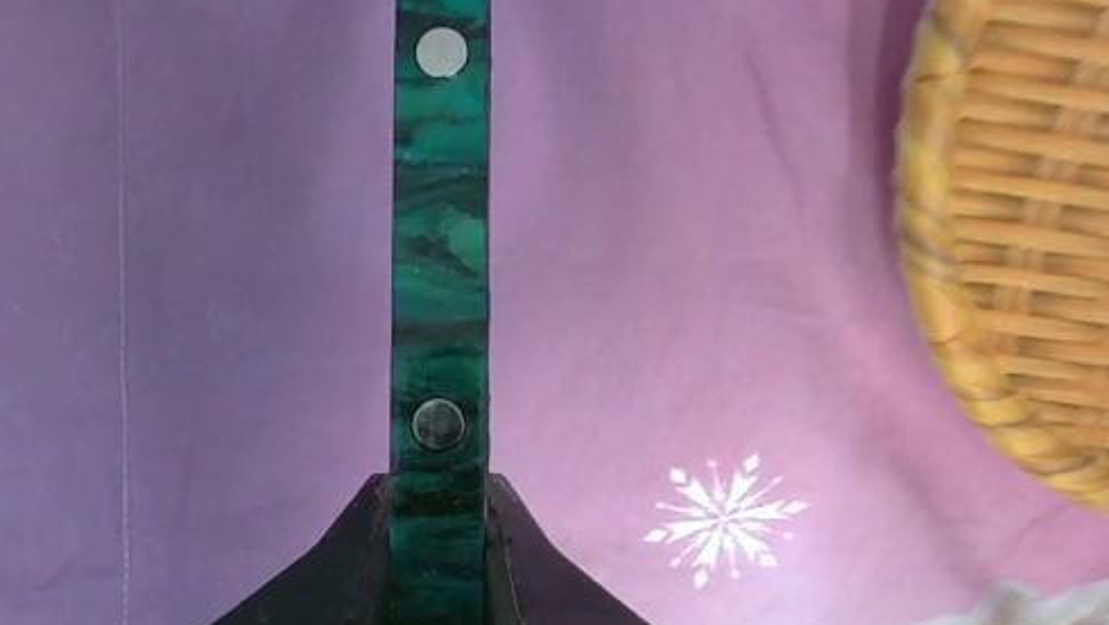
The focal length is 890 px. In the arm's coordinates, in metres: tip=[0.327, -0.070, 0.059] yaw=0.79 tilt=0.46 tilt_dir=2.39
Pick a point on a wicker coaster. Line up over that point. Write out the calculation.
Wicker coaster: at (1021, 132)
Spot straight below the gripper: (438, 497)
Error right in the picture ≈ 0.099 m
Error up in the picture ≈ 0.057 m
Picture right, in the arm's axes = (cos(yaw), sin(yaw)) = (cos(0.79), sin(0.79)) = (0.704, 0.710)
Picture up, in the arm's axes = (-sin(yaw), cos(yaw)) = (-0.710, 0.704)
Move = error right × picture right + error up × picture up = 0.099 × (0.704, 0.710) + 0.057 × (-0.710, 0.704) = (0.029, 0.110) m
Goal = tip + move = (0.327, -0.070) + (0.029, 0.110) = (0.356, 0.040) m
Distance to move = √(0.029² + 0.110²) = 0.114 m
Lined up already (within 0.02 m)? 0.114 ≥ 0.02, so no
